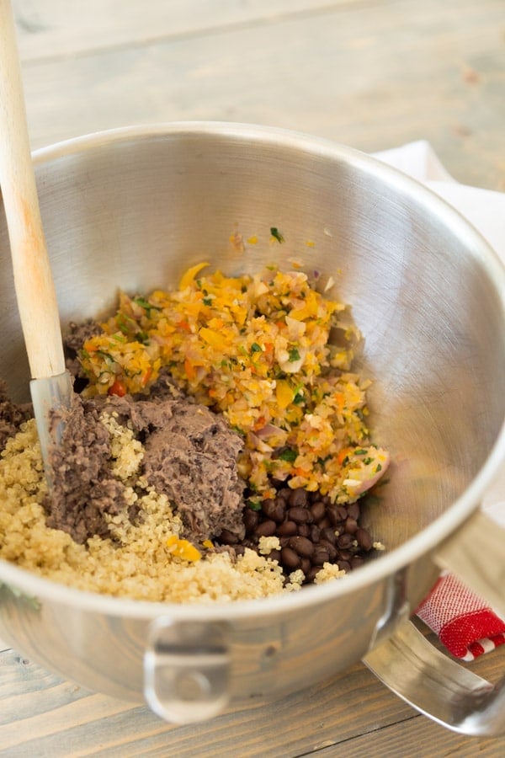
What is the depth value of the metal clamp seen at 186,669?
0.436 meters.
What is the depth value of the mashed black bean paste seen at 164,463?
0.559 meters.
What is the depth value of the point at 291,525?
0.579 meters.
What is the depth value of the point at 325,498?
0.597 meters.
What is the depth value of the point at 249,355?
0.599 meters.
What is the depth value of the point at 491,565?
0.455 meters.
